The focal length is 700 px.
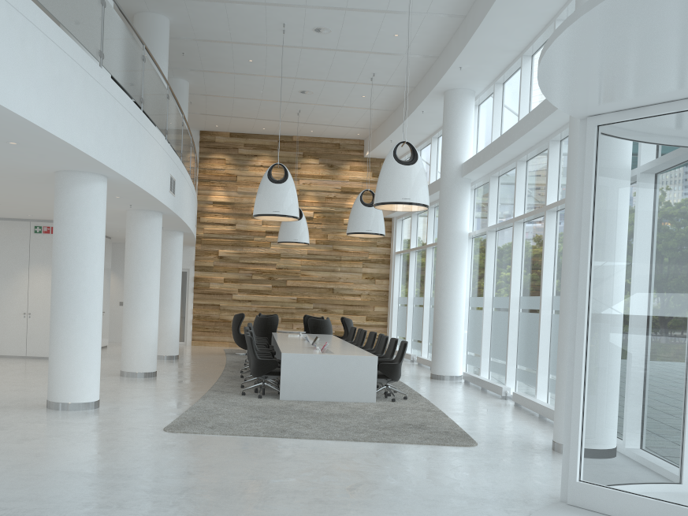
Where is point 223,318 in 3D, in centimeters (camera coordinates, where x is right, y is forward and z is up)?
(-378, 2172, -190)

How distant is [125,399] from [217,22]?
736 centimetres

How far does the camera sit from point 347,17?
13.1 meters

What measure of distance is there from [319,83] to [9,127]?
10.9 m

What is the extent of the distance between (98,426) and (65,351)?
4.75 feet

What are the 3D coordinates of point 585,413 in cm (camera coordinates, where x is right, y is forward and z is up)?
(193, 557, -125)

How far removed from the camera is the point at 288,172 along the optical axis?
13270 millimetres

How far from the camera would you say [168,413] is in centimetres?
893

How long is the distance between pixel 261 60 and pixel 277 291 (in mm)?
8378

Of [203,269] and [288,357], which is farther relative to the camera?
[203,269]

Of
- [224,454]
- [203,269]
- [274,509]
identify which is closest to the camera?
[274,509]

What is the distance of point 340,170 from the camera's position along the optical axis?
22.3 meters

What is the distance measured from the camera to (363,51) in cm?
1471

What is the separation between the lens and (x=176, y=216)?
44.9 feet

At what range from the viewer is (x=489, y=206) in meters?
14.3

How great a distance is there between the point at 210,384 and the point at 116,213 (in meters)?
3.99

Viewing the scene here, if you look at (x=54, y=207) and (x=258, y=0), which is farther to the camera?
(x=258, y=0)

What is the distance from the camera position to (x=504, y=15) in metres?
11.4

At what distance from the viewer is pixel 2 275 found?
50.1ft

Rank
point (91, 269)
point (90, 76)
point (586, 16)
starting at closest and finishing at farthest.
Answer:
point (586, 16)
point (90, 76)
point (91, 269)

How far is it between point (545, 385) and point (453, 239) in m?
4.72

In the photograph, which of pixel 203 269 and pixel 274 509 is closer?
pixel 274 509

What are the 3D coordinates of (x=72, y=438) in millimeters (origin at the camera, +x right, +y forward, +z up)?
(-2860, 7153, -1898)
